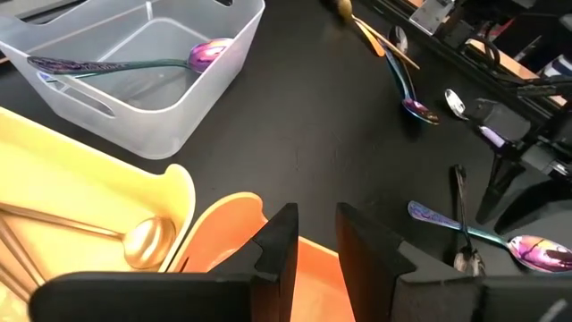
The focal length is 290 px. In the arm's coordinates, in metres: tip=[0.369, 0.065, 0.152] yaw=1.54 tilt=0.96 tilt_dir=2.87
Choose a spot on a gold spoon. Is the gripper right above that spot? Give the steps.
Gold spoon: at (147, 239)
Going straight down, the gripper lands at: (240, 287)
Offset right in the picture: about -0.075 m
Offset up in the picture: about 0.026 m
Picture right, in the arm's axes = (cos(yaw), sin(yaw)) = (cos(1.54), sin(1.54)) = (0.031, 1.000)
Picture up, in the arm's axes = (-sin(yaw), cos(yaw)) = (-1.000, 0.031)
Move = offset right * picture right + offset up * picture up = -0.075 * (0.031, 1.000) + 0.026 * (-1.000, 0.031) = (-0.028, -0.074) m
Target = tip + move = (0.369, 0.065) + (-0.028, -0.074) = (0.341, -0.009) m
Distance to move = sqrt((-0.028)^2 + (-0.074)^2) = 0.079 m
Lined up (within 0.02 m)? 0.079 >= 0.02, so no
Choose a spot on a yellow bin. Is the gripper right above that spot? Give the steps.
Yellow bin: at (80, 193)
Going straight down, the gripper lands at: (240, 287)
Offset right in the picture: about -0.133 m
Offset up in the picture: about 0.060 m
Picture right, in the arm's axes = (cos(yaw), sin(yaw)) = (cos(1.54), sin(1.54)) = (0.031, 1.000)
Picture up, in the arm's axes = (-sin(yaw), cos(yaw)) = (-1.000, 0.031)
Move = offset right * picture right + offset up * picture up = -0.133 * (0.031, 1.000) + 0.060 * (-1.000, 0.031) = (-0.064, -0.131) m
Target = tip + move = (0.369, 0.065) + (-0.064, -0.131) = (0.305, -0.066) m
Distance to move = sqrt((-0.064)^2 + (-0.131)^2) = 0.146 m
Lined up (within 0.02 m)? 0.146 >= 0.02, so no
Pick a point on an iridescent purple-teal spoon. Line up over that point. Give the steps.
Iridescent purple-teal spoon: at (206, 55)
Going straight down, the gripper lands at: (240, 287)
Offset right in the picture: about -0.063 m
Offset up in the picture: about 0.217 m
Picture right, in the arm's axes = (cos(yaw), sin(yaw)) = (cos(1.54), sin(1.54)) = (0.031, 1.000)
Picture up, in the arm's axes = (-sin(yaw), cos(yaw)) = (-1.000, 0.031)
Move = offset right * picture right + offset up * picture up = -0.063 * (0.031, 1.000) + 0.217 * (-1.000, 0.031) = (-0.219, -0.056) m
Target = tip + move = (0.369, 0.065) + (-0.219, -0.056) = (0.150, 0.009) m
Distance to move = sqrt((-0.219)^2 + (-0.056)^2) = 0.226 m
Lined up before moving (within 0.02 m)? 0.226 >= 0.02, so no
